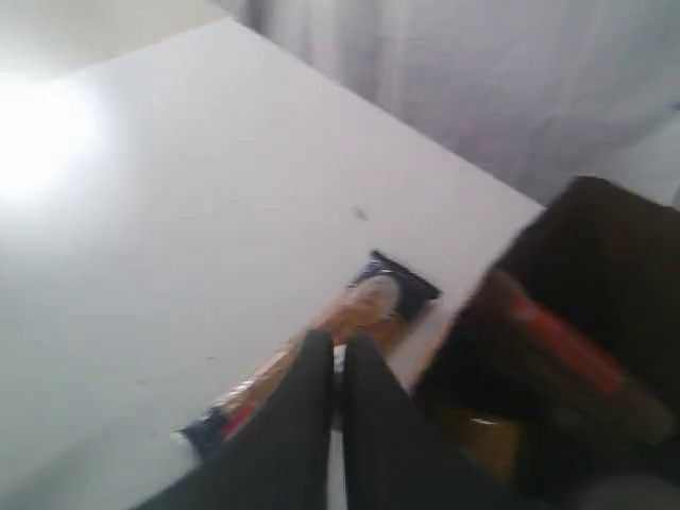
Q1. How far away from the viewer does the spot at pixel (361, 52) sit?
A1. approx. 1.065m

Q2. In terms of distance from the camera, does the spot at pixel (456, 192) exceed the spot at pixel (73, 40)?
A2. no

Q3. If I'm looking through this camera, how far away is the spot at pixel (532, 139)?
A3. approx. 0.853m

Q4. Tell me the distance from the viewpoint to the spot at pixel (52, 298).
A4. approx. 0.631m

Q5. The spot at pixel (462, 28) — depth?
A5. approx. 0.842m

Q6. Please verify whether the lens is less than 2m from the spot at pixel (503, 71).
A6. yes

